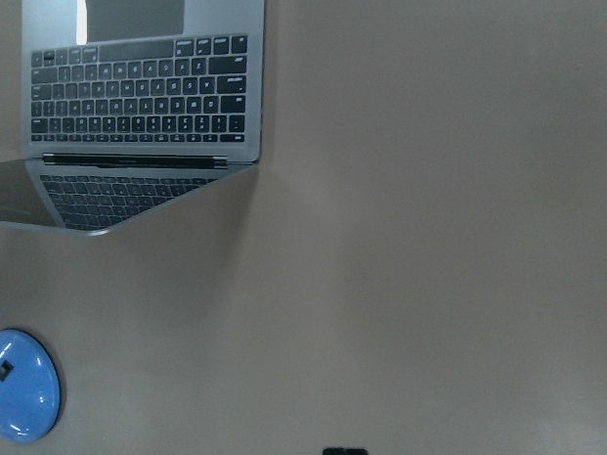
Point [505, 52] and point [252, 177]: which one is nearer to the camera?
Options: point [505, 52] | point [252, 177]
point [505, 52]
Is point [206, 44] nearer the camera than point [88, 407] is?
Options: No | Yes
Yes
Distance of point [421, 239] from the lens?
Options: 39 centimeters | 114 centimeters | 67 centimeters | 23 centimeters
39 centimeters
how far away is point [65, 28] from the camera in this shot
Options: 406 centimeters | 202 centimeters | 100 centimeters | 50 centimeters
50 centimeters
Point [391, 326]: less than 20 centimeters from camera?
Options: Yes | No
No
